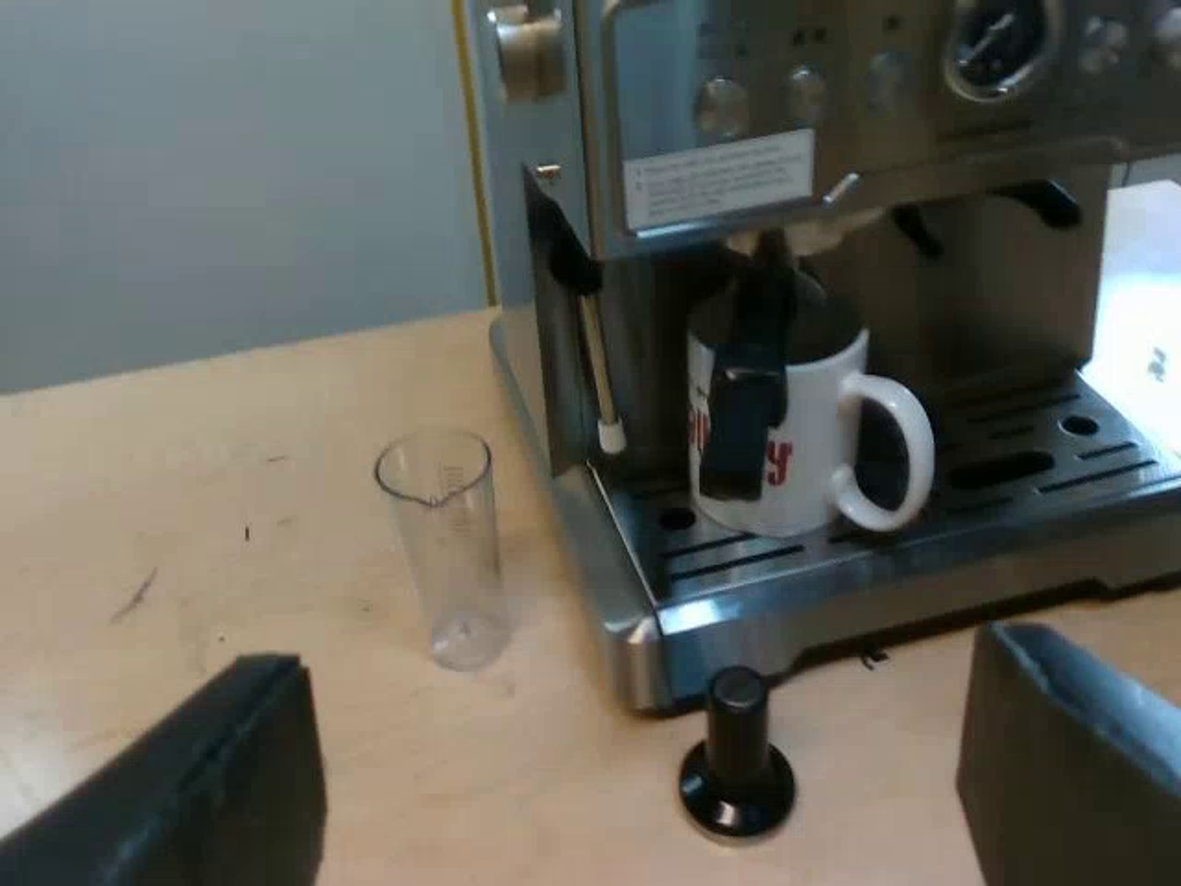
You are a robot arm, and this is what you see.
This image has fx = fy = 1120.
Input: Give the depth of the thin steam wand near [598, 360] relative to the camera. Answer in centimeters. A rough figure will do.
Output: 52 centimeters.
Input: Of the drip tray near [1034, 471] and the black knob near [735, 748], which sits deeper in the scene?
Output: The drip tray.
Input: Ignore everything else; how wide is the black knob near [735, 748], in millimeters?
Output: 39 millimeters.
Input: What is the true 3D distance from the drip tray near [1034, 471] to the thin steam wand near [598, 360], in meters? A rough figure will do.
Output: 0.22 meters.
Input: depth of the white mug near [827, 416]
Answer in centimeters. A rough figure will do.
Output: 48 centimeters.
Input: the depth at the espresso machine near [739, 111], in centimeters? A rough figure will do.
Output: 37 centimeters.
